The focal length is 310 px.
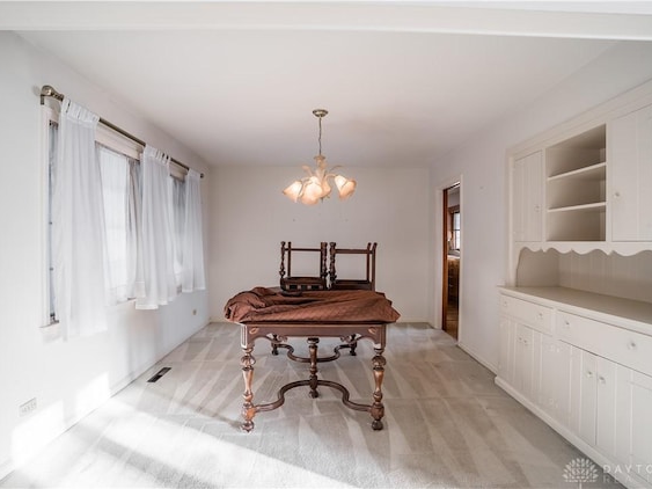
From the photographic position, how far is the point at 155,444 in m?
2.02

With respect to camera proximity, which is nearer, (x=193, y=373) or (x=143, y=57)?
(x=143, y=57)

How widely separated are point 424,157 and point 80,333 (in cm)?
447

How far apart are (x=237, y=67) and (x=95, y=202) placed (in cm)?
144

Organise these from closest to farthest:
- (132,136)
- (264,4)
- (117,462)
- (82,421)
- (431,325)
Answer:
(264,4) → (117,462) → (82,421) → (132,136) → (431,325)

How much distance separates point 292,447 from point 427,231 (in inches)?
161

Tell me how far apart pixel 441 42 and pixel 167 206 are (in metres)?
3.13

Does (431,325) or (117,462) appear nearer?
(117,462)

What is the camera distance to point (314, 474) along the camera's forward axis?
1.78 metres

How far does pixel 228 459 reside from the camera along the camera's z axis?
1.90 metres

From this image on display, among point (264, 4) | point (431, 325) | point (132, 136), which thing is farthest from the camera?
point (431, 325)

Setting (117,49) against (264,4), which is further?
(117,49)

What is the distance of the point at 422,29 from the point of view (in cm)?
131

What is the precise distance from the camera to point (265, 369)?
324cm

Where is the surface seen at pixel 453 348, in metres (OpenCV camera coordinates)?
(1.62, 1.32, 3.95)

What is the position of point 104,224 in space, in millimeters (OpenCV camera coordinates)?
(-1744, -160, 2396)

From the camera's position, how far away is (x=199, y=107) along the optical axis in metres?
2.85

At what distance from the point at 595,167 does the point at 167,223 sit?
388cm

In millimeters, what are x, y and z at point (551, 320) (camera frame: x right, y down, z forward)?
(1644, 552, 2271)

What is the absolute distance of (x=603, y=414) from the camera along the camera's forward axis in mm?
1840

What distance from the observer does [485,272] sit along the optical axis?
347cm

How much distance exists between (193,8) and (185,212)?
10.3 feet

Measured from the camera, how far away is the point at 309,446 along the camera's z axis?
202cm
